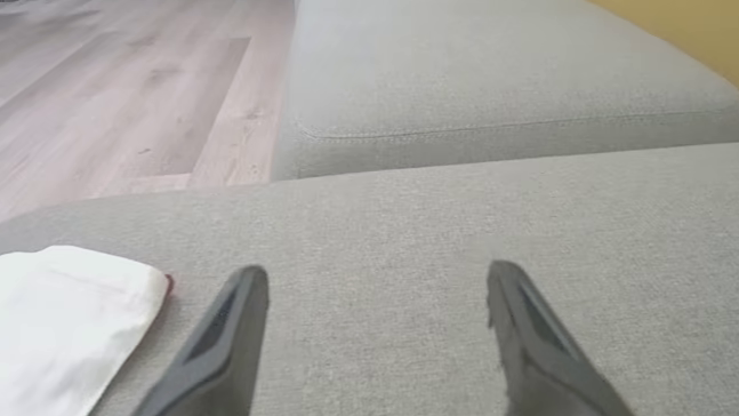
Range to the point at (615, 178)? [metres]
Approximately 0.397m.
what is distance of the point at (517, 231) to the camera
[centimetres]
Looks like 33.9cm.
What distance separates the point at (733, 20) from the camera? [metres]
The camera is 0.714m from the point at (733, 20).
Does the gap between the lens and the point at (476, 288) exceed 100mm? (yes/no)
Yes
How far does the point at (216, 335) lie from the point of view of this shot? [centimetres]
Roughly 8.5cm from the viewpoint.
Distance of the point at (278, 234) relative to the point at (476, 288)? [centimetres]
It's about 13.8cm.
